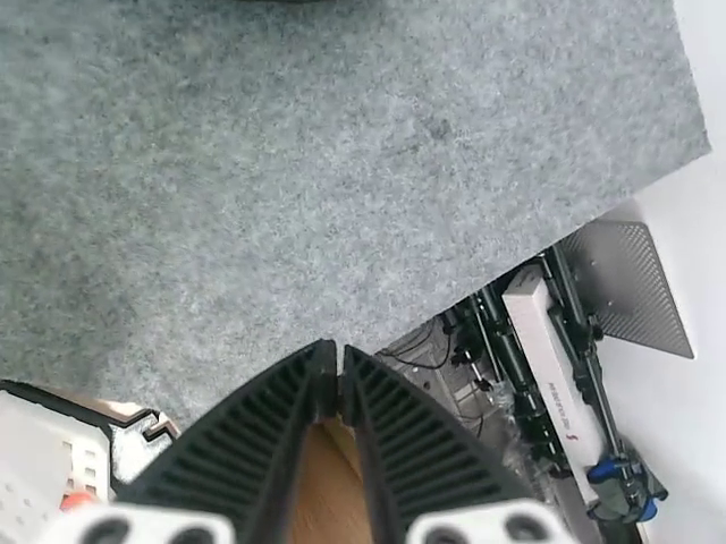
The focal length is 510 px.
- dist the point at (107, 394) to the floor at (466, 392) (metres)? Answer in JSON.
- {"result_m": 1.109}
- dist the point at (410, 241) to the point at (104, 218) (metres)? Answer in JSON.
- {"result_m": 0.161}
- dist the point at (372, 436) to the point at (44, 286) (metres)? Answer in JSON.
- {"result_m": 0.209}
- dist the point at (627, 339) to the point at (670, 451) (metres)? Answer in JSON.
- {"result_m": 0.310}
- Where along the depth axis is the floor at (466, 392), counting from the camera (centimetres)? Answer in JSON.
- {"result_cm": 127.6}
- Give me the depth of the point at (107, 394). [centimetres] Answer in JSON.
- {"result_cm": 25.6}
